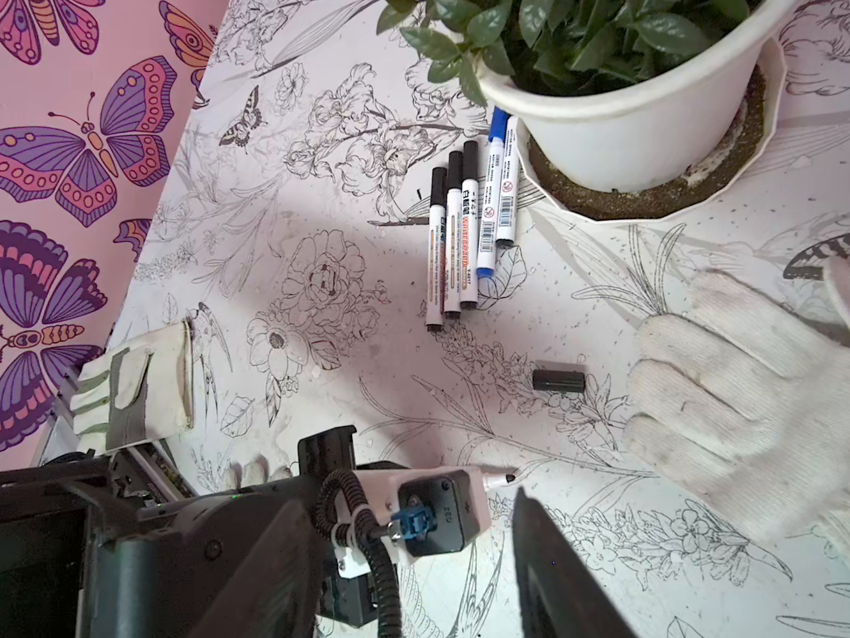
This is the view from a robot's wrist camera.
Turn this photo 90° to the right: does the black pen cap at <454, 155> end up above or below the white glove at <795, 432>?
Answer:
Above
To drag the white glove at <795, 432> away from the black pen cap at <454, 155>, should I pull it leftward in the picture?
Answer:
No
